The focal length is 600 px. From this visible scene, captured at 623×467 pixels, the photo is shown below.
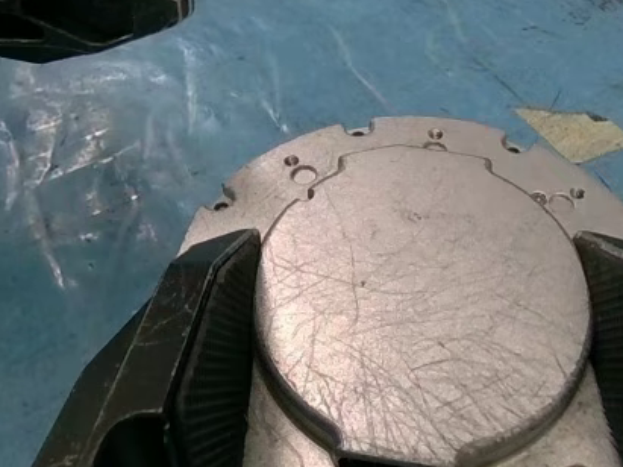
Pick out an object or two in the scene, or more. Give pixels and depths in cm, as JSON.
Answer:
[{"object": "lid", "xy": [419, 310], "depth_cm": 9.1}]

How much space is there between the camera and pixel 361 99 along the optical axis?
19.4cm

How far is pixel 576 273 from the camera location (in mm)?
94

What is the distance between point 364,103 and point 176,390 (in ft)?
0.465

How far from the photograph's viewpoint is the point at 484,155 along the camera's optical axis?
119mm

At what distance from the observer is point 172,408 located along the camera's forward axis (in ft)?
0.216

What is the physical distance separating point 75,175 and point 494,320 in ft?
0.438

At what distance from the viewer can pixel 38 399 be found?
0.140 meters

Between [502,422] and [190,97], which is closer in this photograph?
[502,422]

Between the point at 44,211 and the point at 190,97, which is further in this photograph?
the point at 190,97

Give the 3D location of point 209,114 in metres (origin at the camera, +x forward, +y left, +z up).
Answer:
(0.190, 0.032, 0.038)

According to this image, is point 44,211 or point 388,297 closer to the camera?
point 388,297

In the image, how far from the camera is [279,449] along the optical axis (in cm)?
8.5

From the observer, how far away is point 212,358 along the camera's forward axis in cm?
7.7

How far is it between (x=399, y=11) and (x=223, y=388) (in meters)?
0.182

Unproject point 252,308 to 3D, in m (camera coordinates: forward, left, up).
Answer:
(0.096, 0.009, -0.012)

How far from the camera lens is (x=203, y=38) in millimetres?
213

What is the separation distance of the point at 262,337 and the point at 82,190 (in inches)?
4.12
